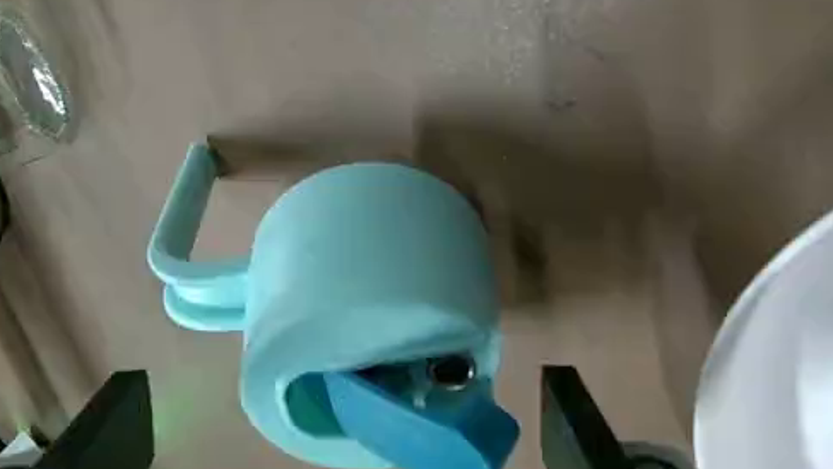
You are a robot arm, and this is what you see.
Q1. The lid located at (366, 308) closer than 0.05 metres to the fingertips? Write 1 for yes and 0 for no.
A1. 1

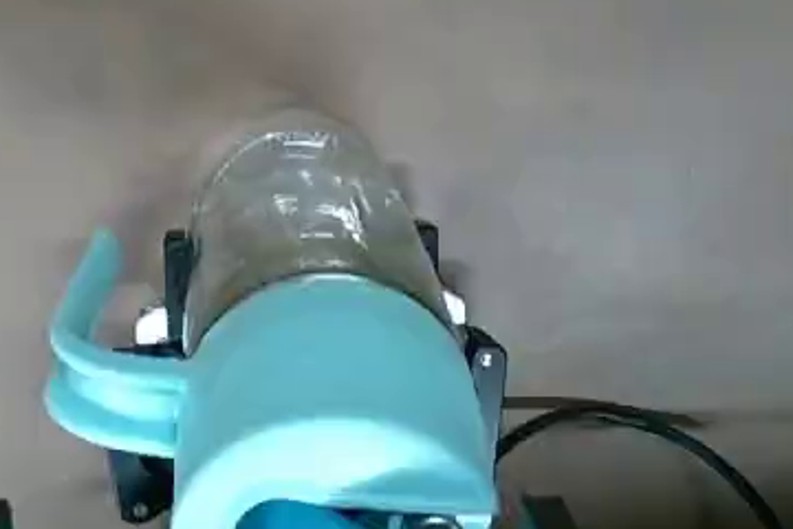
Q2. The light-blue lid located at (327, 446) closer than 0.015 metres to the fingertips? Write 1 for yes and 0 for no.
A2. 0

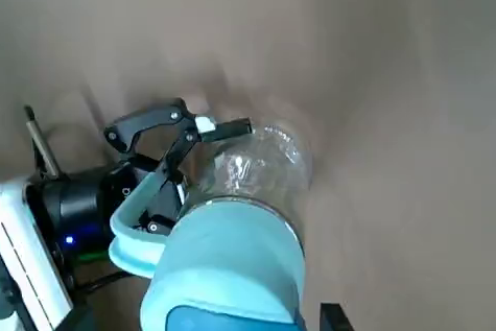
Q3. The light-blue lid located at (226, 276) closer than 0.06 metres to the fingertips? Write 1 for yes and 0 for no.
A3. 1

